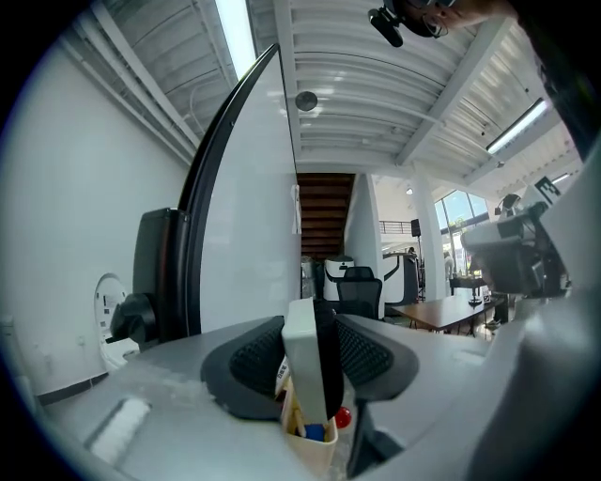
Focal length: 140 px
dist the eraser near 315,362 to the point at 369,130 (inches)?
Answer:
Just about 91.6 inches.
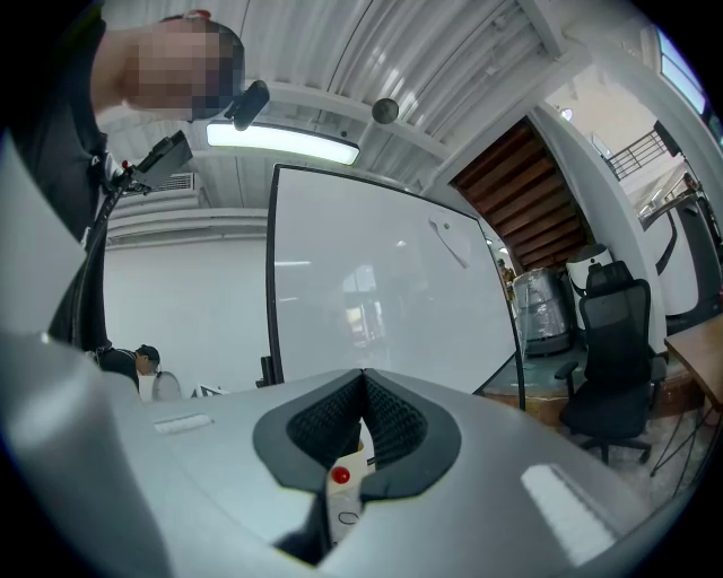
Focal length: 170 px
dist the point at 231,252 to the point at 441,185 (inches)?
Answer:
Just about 111.4 inches.
